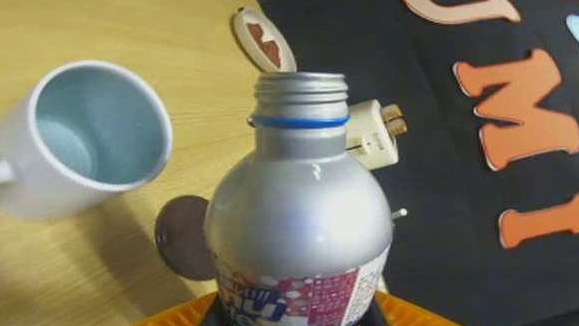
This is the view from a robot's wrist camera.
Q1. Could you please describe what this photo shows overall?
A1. A silver bottle without a cap, with a blue ring around its neck, stands out in the middle, with orange gripper fingers at the bottom edge. Around it on a light wooden surface are a white mug, a dark round object, a small white toy-like toaster and a pale oval item with a brown design. To the right is a black surface with orange letter-like shapes on it.

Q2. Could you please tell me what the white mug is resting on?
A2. A light wooden surface

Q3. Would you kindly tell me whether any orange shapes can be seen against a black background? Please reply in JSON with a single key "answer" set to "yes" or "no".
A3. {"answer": "yes"}

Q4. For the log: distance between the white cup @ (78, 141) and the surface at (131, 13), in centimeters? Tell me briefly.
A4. Measured point to point, the white cup @ (78, 141) and the surface at (131, 13) are 23 centimeters apart.

